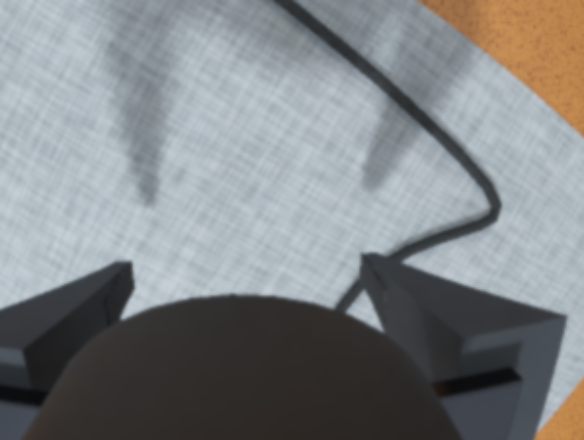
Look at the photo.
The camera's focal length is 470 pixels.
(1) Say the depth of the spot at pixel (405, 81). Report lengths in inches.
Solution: The spot at pixel (405, 81) sits about 6.8in away.
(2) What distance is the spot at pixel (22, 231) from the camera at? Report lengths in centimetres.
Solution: The camera is 17.3cm from the spot at pixel (22, 231).
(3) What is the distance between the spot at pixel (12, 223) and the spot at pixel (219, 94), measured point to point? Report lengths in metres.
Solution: Straight line: 0.104m.
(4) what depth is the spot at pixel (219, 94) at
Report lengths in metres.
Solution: Its depth is about 0.166m.
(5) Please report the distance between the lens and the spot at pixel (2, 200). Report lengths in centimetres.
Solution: Depth: 16.8cm.
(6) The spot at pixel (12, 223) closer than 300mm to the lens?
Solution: yes
